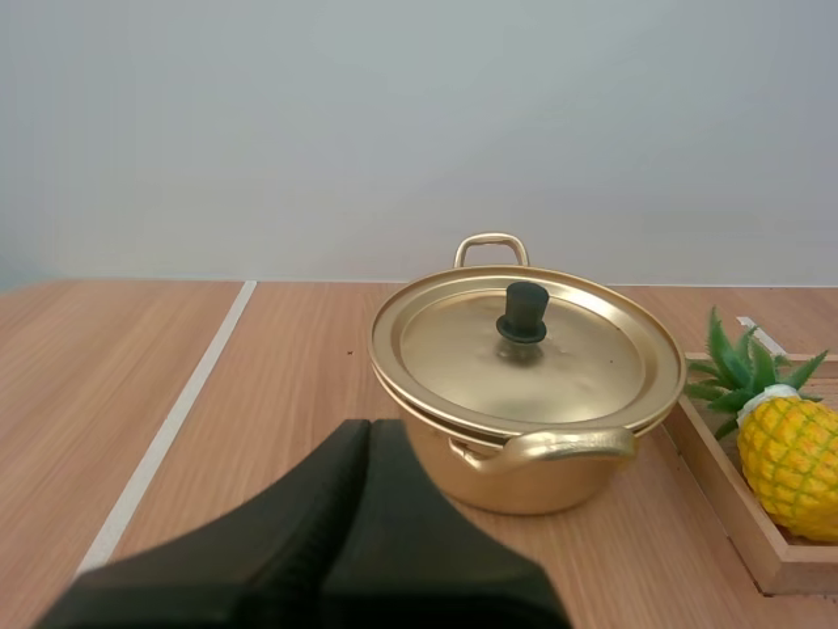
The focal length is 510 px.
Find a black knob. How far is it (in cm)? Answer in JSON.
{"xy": [521, 324], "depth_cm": 27.2}
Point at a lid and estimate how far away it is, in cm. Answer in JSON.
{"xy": [504, 350], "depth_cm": 26.7}
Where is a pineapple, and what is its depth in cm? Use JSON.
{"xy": [787, 439], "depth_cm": 23.7}
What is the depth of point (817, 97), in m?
0.405
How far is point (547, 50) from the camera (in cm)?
38.3
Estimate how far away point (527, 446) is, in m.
0.198
